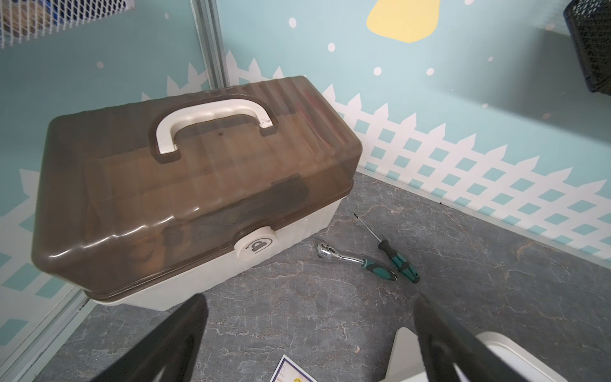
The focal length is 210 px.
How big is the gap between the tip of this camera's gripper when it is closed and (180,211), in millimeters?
147

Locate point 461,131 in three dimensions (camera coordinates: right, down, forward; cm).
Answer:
(30.9, -10.0, 42.9)

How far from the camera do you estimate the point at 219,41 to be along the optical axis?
44.9cm

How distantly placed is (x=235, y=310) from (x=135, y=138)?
0.264 m

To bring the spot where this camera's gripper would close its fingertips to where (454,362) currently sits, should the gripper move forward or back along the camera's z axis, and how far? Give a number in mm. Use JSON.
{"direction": "back", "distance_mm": 25}

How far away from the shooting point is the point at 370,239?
436 mm

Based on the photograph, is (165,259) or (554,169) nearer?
(165,259)

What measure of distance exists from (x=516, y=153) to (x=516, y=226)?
0.740 feet

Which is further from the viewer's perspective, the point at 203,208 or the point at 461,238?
the point at 461,238

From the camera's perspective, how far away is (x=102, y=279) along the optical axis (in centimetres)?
18.5

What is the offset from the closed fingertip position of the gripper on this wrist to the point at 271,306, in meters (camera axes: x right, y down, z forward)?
(-0.059, 0.131, 0.248)

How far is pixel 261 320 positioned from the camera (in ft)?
1.087

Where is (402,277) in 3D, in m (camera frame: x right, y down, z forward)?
(0.177, 0.162, 0.400)

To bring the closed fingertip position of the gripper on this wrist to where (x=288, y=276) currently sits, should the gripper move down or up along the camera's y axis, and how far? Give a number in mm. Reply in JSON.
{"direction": "down", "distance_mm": 99}

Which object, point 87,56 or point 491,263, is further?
point 491,263

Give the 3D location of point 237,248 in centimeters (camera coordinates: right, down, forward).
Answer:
(-7.9, 6.6, 23.9)

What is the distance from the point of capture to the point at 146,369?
6.2cm

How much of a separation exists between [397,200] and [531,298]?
0.296m

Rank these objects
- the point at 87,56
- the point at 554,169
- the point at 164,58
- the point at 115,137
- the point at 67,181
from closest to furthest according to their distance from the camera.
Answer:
the point at 67,181, the point at 115,137, the point at 87,56, the point at 164,58, the point at 554,169

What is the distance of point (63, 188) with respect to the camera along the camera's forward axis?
17.9 centimetres

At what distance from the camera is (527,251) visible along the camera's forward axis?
475 millimetres

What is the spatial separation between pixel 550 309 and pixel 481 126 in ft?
1.156

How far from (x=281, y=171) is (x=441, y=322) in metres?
0.175

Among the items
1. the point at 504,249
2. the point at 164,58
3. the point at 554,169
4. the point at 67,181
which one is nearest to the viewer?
the point at 67,181

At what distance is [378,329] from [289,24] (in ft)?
1.716

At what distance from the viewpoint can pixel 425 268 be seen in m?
0.417

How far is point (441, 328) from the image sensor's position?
76 mm
